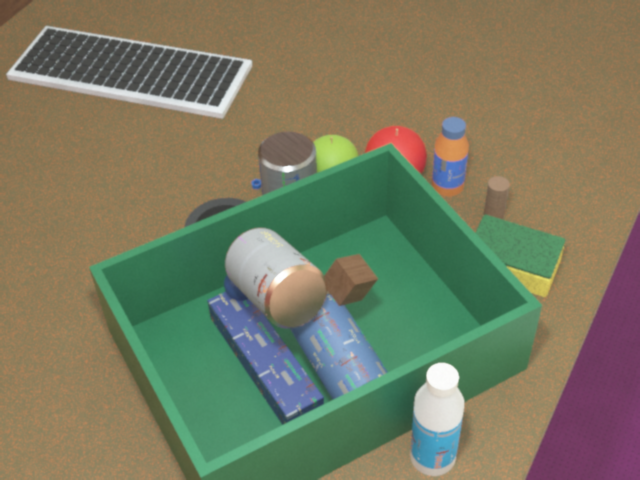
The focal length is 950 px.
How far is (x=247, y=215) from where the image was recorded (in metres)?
1.13

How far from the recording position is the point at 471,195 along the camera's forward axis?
1293 mm

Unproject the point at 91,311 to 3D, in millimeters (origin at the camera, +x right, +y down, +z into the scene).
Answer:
(-282, 88, 1175)

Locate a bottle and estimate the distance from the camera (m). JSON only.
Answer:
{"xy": [450, 158], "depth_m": 1.241}

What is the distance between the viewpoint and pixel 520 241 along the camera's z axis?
118.0 cm

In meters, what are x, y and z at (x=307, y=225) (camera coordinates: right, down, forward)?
(-0.016, -0.018, 1.198)

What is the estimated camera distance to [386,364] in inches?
43.63

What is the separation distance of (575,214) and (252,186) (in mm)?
436

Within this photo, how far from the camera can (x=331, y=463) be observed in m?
1.01

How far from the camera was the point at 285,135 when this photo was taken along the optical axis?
121.9 centimetres

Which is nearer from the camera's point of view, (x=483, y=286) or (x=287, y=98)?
(x=483, y=286)

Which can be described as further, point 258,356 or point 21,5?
point 21,5

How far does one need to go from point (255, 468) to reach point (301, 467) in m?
0.07

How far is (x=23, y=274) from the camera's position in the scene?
1218 millimetres

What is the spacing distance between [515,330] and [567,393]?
109.1cm

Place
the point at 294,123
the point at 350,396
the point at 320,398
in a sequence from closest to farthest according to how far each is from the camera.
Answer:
the point at 350,396 → the point at 320,398 → the point at 294,123

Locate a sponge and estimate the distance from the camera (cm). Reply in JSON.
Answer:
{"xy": [524, 251], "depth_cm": 116.9}

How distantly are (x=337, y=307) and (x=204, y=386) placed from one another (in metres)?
0.18

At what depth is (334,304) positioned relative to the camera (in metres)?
1.05
